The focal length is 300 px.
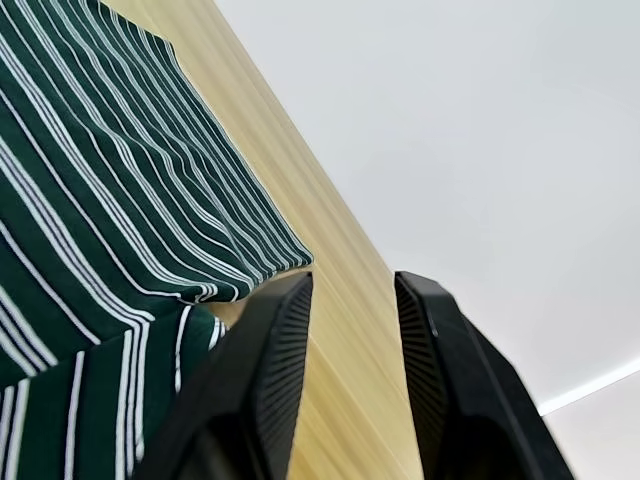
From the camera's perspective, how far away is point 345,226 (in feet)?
1.876

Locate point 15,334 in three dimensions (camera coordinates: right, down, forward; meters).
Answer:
(-0.107, 0.027, 0.104)

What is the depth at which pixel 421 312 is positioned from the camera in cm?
7.0

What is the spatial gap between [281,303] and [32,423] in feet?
0.306

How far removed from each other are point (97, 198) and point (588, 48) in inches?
30.65

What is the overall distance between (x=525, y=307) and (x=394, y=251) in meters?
0.311

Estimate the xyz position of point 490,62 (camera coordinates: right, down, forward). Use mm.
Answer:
(308, -358, 560)

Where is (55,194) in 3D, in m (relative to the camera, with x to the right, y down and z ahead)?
(-0.122, -0.028, 0.138)

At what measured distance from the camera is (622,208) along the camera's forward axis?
59.0 cm

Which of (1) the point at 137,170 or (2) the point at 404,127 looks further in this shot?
(2) the point at 404,127

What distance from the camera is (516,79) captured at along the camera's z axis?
561 mm

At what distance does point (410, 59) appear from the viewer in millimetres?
576

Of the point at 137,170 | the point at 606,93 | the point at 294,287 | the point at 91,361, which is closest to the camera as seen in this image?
the point at 294,287

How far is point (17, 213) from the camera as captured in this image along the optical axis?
0.395 ft

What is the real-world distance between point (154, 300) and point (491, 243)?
66.1 cm

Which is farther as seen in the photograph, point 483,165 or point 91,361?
point 483,165

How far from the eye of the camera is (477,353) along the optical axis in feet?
0.205

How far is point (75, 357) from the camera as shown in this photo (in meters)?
0.112

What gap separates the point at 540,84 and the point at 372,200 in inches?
14.45

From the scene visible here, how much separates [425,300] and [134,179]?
0.628ft

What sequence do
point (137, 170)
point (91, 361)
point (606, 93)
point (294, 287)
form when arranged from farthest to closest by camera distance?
point (606, 93), point (137, 170), point (91, 361), point (294, 287)

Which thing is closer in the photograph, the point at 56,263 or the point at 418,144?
the point at 56,263

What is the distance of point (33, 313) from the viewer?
0.110 meters
